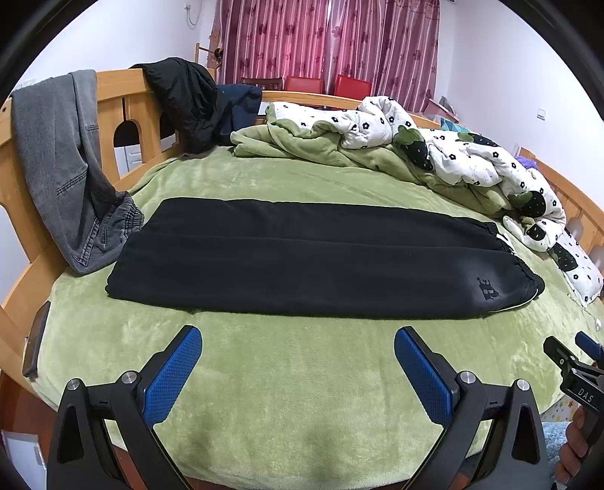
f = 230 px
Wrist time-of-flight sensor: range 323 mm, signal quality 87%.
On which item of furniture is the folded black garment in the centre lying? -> On the bed
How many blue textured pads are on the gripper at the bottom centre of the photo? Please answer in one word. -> Two
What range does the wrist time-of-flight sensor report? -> The sensor reports a range of 323 mm.
In this picture, how far from the camera is the black pants seen at 302,260? -> 35.9 cm
Which of these two is further from the camera: point 306,218, point 179,99? -> point 179,99
Distance, the black pants seen at 302,260 to point 444,180? -> 70.4 cm
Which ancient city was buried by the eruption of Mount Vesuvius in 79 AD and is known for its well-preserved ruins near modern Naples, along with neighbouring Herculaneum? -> The city was Pompeii.
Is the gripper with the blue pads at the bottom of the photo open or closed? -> The gripper is open.
